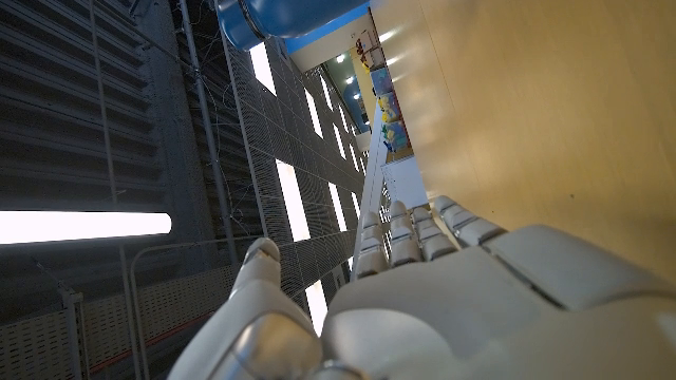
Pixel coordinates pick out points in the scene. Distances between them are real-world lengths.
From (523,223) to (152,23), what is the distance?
16.096 feet

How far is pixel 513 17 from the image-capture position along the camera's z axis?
0.206 m

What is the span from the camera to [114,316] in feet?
4.484

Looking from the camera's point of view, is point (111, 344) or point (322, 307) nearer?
point (111, 344)

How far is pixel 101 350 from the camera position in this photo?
1.282m

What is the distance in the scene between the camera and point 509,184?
301mm

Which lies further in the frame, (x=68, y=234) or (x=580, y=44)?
(x=68, y=234)

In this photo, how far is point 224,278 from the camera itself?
2156mm

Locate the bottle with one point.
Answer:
[290, 22]

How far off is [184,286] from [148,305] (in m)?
0.264

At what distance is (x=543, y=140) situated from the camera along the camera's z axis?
21.2cm

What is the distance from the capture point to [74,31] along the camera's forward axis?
2842mm

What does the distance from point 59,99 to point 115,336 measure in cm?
266.4

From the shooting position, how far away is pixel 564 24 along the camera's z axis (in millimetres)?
158

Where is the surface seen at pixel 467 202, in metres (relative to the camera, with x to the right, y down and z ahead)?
(0.287, 0.000, 0.525)

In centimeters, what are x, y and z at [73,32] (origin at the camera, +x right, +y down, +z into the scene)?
(-319.4, -187.9, 282.3)

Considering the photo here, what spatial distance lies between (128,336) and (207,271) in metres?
0.662

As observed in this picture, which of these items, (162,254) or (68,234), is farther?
(162,254)
